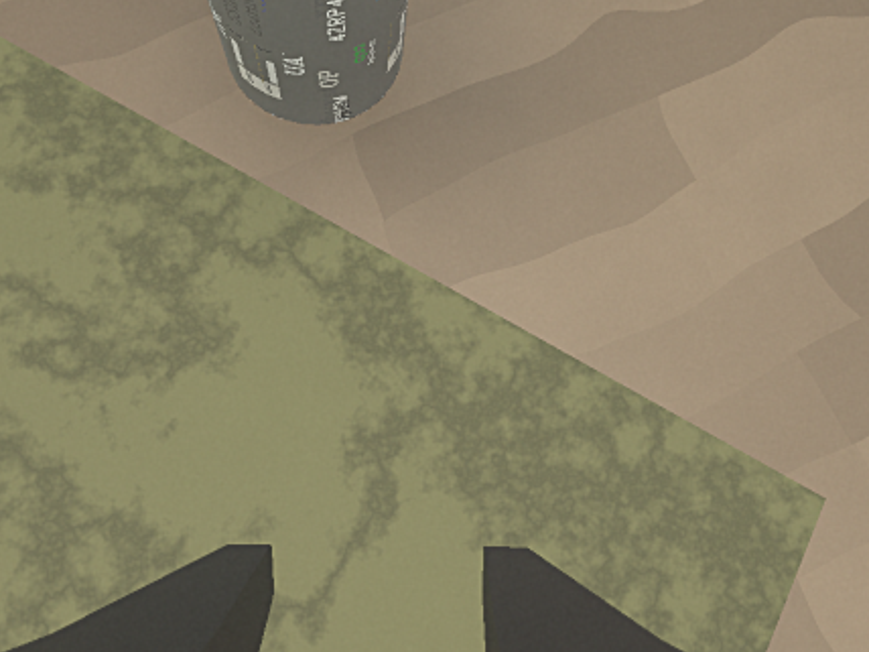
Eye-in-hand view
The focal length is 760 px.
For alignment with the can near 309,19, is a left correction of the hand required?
yes
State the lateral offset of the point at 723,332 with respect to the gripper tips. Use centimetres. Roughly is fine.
right by 11 centimetres
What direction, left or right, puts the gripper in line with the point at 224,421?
left
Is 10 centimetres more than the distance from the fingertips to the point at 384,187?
no
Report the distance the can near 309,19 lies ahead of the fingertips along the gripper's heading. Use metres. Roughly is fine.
0.12 metres
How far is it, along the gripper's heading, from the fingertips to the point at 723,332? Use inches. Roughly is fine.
7 inches
